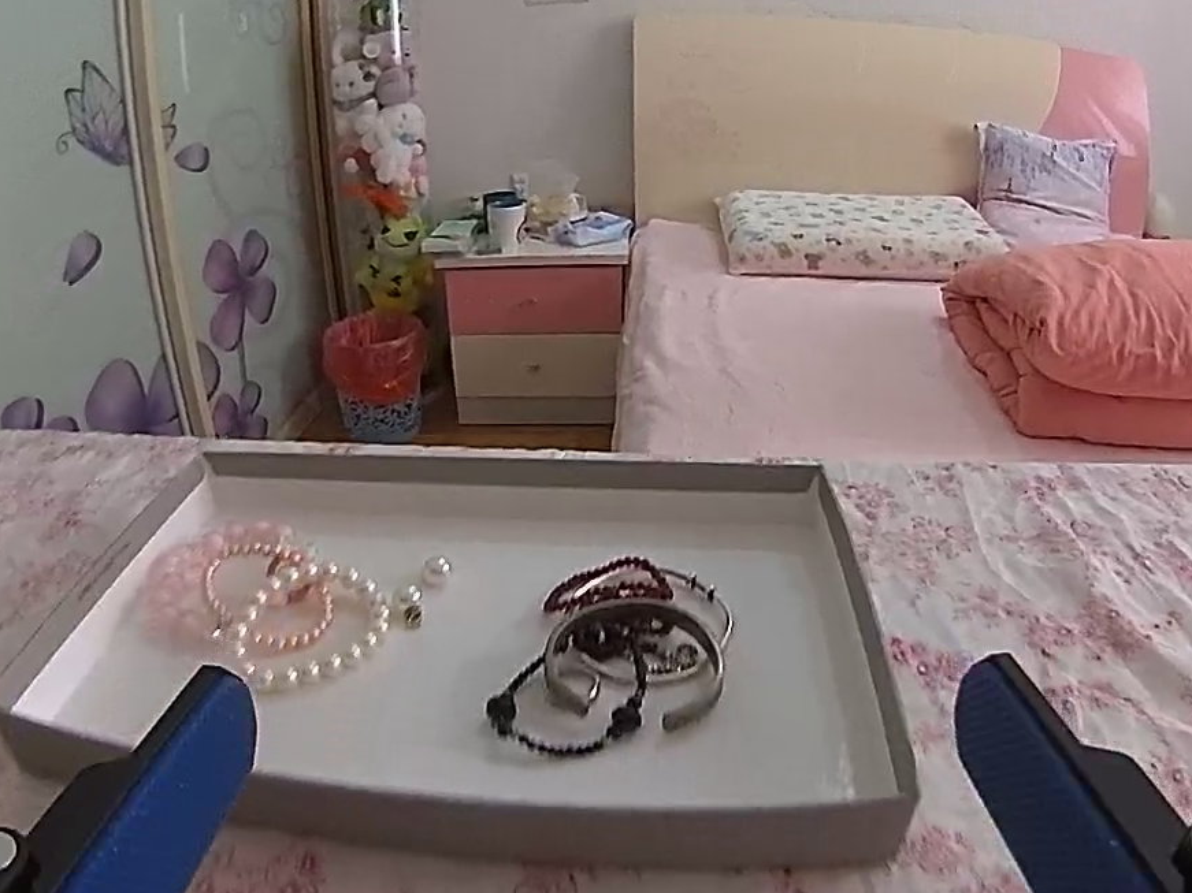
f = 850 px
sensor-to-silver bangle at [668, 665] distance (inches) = 12.6
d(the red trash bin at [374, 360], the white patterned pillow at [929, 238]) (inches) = 52.5
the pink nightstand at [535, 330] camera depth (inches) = 81.0
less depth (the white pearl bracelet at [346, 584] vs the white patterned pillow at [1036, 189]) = white pearl bracelet
